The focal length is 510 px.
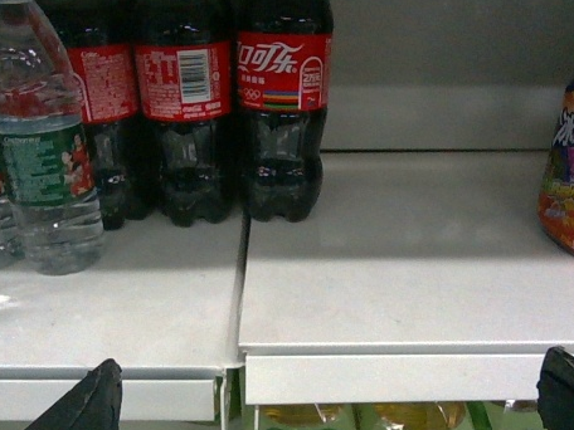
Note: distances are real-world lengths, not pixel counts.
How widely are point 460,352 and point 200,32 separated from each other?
29.5 cm

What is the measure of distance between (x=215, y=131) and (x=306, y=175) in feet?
0.281

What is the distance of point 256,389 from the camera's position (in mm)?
294

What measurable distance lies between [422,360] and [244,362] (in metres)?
0.109

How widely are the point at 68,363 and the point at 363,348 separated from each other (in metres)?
0.183

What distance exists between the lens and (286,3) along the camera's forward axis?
384 millimetres

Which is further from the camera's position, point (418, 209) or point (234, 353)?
point (418, 209)

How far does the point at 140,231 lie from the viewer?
453 millimetres

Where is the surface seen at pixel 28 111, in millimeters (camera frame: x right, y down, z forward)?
(-171, -68, 335)

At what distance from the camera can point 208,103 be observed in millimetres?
410

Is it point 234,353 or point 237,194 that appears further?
point 237,194

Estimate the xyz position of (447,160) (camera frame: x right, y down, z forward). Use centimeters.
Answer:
(18.7, -6.3, 59.5)

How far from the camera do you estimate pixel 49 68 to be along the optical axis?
338 mm

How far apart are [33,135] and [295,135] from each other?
195mm

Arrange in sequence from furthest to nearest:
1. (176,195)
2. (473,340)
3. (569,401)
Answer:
(176,195), (473,340), (569,401)

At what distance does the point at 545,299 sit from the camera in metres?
0.348

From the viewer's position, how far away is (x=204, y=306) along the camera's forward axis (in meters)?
0.358

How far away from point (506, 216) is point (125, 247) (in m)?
0.345

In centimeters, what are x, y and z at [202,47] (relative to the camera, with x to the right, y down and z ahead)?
(-6.5, -12.7, 39.2)

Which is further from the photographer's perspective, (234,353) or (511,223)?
(511,223)

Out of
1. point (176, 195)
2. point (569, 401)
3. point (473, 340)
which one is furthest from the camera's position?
point (176, 195)

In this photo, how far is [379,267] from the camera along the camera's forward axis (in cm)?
38.8

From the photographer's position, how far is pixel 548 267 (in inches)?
15.25
